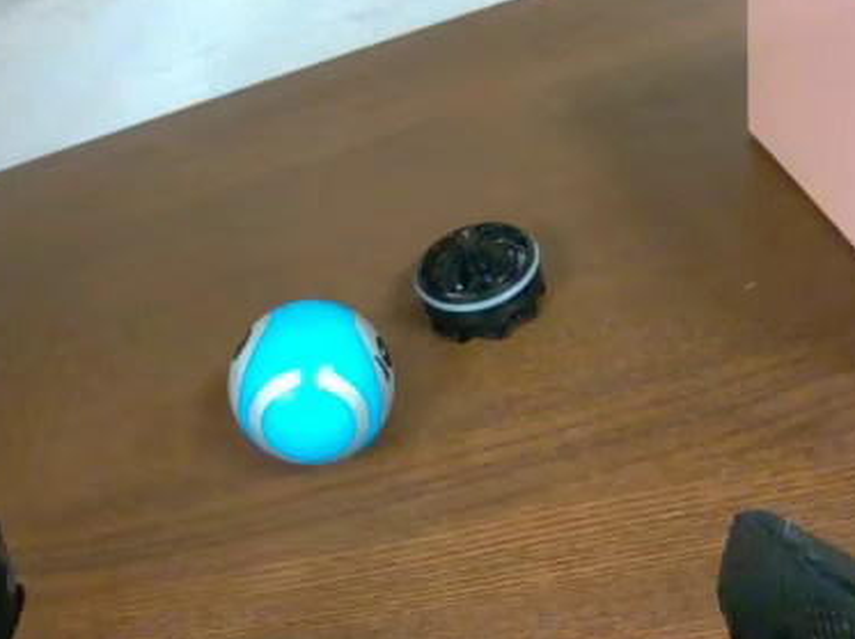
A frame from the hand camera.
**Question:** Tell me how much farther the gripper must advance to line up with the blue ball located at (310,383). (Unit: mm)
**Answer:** roughly 140 millimeters

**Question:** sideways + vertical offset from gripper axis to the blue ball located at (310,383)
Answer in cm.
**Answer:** 2.1 centimeters to the left and 6.6 centimeters down

